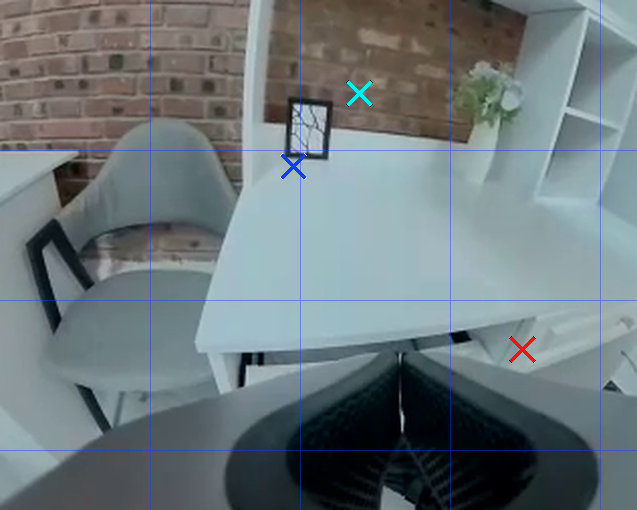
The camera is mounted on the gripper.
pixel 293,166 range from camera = 69.7 cm
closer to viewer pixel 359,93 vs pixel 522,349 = pixel 522,349
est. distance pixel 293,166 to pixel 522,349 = 58.9 cm
